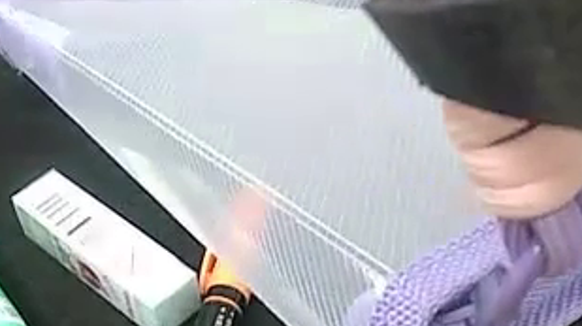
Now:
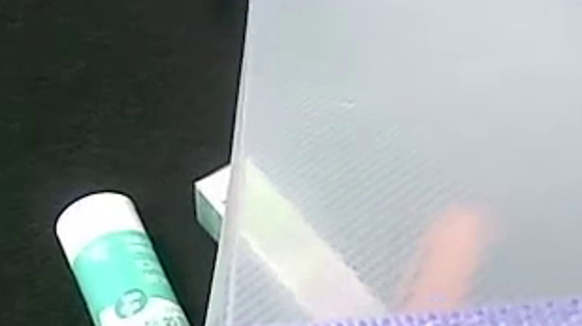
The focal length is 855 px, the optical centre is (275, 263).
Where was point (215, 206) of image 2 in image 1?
[35, 216]
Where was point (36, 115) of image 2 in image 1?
out of view
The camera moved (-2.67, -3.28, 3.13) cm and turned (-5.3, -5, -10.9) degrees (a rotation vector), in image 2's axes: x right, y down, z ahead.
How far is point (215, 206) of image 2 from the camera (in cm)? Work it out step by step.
Match in image 1: (35, 216)
Lens distortion: small
With the camera's turn undone = (35, 216) rotated by (5.3, 5, 10.9) degrees = (132, 101)
Shift in y = 101 − 206 = -105 px
Pixels from centre = 101 − 263 = -162 px
Depth = (focal length × move down − pixels from centre × move ahead) ÷ shift = (855 × (-3.28) − (-162) × 3.13) ÷ (-105) = (-2804.4 − (-507.06)) ÷ (-105) = -2297.34 ÷ (-105) = 21.9 cm
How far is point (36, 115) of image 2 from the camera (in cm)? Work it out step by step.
Match in image 1: out of view, so can't triangulate
Depth by eye ≈ 25.0 cm
